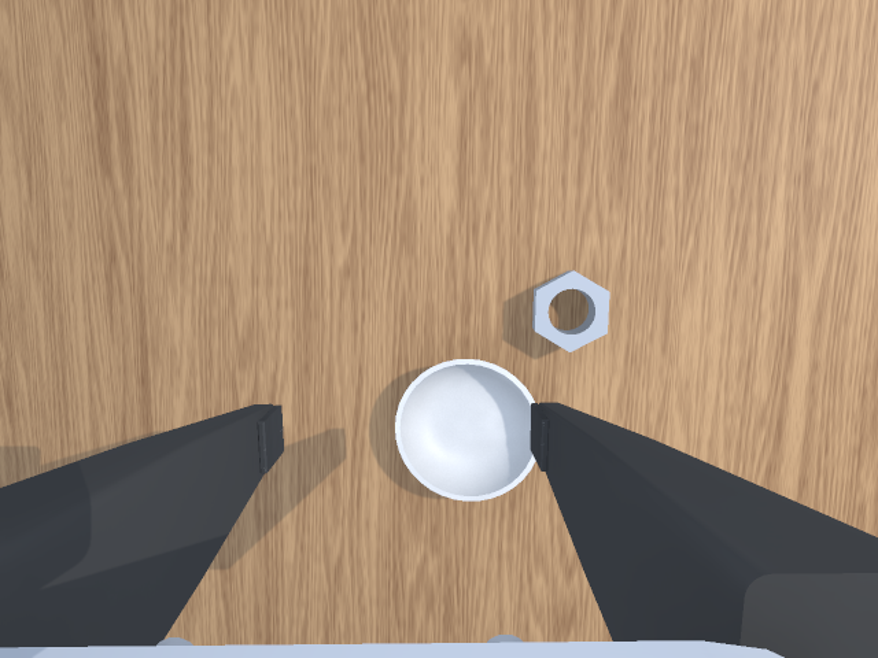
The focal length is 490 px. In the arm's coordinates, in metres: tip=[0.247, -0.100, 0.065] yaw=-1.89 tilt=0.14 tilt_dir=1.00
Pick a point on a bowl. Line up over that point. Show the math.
Bowl: at (465, 429)
Spot straight below the gripper: (442, 368)
Offset right in the image ≈ 0.012 m
Offset up in the image ≈ -0.041 m
Image right, in the arm's axes = (cos(yaw), sin(yaw)) = (cos(-1.89), sin(-1.89)) = (-0.314, -0.949)
Image up, in the arm's axes = (-sin(yaw), cos(yaw)) = (0.949, -0.314)
Move = offset right * image right + offset up * image up = 0.012 * (-0.314, -0.949) + (-0.041) * (0.949, -0.314) = (-0.043, 0.001) m
Goal = tip + move = (0.247, -0.100) + (-0.043, 0.001) = (0.204, -0.099) m
Length of the move = sqrt((-0.043)^2 + 0.001^2) = 0.043 m
Lined up before the move (within 0.02 m)? 0.043 >= 0.02, so no
